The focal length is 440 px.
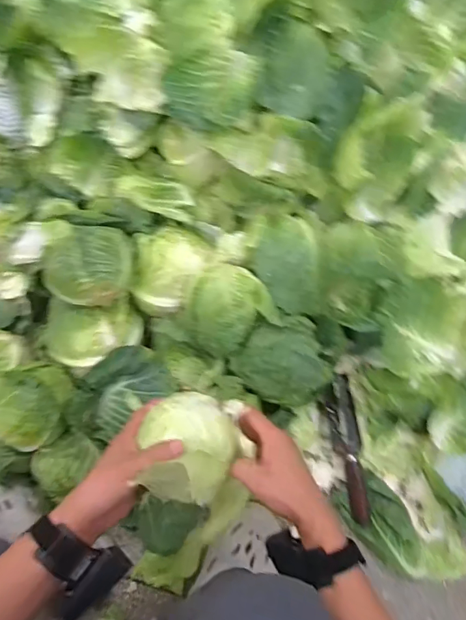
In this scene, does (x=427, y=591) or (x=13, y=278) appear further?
(x=13, y=278)

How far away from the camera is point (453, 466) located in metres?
0.734

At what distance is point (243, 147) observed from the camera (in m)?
0.703

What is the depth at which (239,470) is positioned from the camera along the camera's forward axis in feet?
1.558

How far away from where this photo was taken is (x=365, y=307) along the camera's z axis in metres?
0.758

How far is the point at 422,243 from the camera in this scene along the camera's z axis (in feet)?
2.564

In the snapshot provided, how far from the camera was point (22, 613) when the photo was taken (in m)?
0.380

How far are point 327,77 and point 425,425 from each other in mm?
582

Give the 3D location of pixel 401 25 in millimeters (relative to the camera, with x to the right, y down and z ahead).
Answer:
(297, -502, 777)

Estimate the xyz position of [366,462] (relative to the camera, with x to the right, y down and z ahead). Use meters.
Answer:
(0.229, 0.261, 0.753)

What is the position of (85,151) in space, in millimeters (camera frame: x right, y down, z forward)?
(-261, -281, 779)

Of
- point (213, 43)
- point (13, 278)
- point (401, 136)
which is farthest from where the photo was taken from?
point (13, 278)

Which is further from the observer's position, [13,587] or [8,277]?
[8,277]

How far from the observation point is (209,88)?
2.229 feet

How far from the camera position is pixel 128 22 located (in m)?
0.729

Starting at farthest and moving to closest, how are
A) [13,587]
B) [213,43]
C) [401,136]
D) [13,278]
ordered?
1. [13,278]
2. [401,136]
3. [213,43]
4. [13,587]

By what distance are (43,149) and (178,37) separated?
31.4 cm

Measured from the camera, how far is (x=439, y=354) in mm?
749

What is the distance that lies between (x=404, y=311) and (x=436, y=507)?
0.329 metres

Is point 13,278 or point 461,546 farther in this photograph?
point 13,278

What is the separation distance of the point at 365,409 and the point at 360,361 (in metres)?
0.088

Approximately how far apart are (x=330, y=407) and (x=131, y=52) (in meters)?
0.659

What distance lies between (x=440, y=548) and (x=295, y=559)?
365mm
